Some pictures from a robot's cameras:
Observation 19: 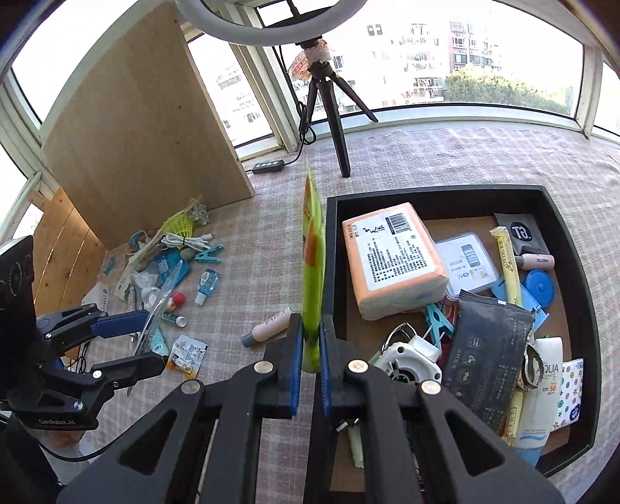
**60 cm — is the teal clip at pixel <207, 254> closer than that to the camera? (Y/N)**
Y.

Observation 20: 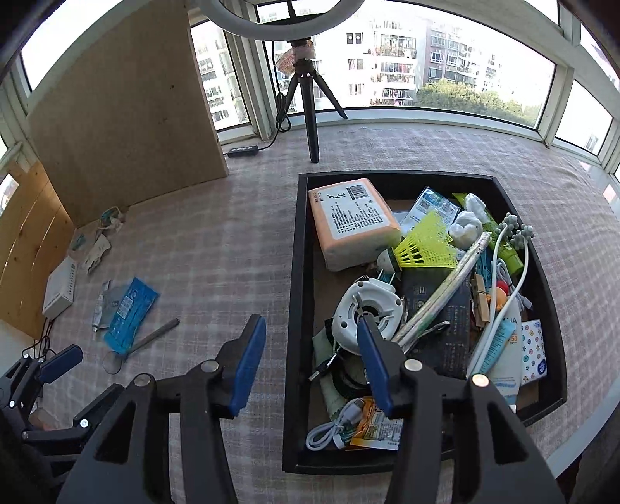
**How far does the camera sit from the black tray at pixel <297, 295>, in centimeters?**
Approximately 22.5 cm.

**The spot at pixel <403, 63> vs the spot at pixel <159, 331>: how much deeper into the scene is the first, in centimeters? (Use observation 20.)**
Approximately 10.9 cm.

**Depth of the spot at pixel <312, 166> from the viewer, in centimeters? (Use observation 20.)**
Approximately 40.0 cm.

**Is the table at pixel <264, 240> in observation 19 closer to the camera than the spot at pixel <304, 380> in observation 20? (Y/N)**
N.

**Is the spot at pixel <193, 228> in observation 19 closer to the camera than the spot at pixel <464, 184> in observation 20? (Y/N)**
N.

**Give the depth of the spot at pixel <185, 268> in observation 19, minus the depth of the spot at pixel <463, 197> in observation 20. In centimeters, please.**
6.6 cm.

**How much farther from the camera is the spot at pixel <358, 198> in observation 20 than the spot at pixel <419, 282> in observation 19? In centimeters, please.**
8.7 cm.

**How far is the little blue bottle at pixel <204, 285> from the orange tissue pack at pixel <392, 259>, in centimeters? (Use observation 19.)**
Approximately 25.4 cm.

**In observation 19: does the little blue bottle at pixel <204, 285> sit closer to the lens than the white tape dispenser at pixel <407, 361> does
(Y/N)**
N.

